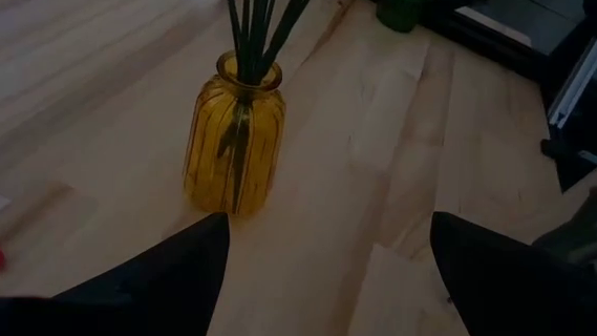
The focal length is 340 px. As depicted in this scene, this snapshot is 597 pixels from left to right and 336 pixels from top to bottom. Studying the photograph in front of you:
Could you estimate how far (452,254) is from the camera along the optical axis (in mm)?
93

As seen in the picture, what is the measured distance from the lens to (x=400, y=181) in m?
0.327

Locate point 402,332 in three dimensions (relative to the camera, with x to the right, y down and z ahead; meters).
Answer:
(0.073, 0.116, 0.237)

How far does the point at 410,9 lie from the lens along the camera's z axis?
50.8 cm

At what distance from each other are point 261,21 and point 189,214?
0.145 meters

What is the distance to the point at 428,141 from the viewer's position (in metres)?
0.378

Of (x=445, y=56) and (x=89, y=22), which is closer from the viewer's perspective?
(x=89, y=22)

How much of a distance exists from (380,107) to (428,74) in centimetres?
13.1

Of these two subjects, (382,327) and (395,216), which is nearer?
(382,327)

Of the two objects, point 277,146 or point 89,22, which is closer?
point 277,146

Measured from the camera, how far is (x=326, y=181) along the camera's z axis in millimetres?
302

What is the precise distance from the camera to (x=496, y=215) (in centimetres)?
33.5

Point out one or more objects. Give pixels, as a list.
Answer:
- small ribbed amber glass vase [233, 134]

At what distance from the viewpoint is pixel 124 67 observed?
319 mm

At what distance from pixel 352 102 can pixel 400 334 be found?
0.241m

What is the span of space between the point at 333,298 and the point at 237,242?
79mm

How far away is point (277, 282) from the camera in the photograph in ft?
0.769

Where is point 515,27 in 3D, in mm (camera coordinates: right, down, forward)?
(414, -267, 640)
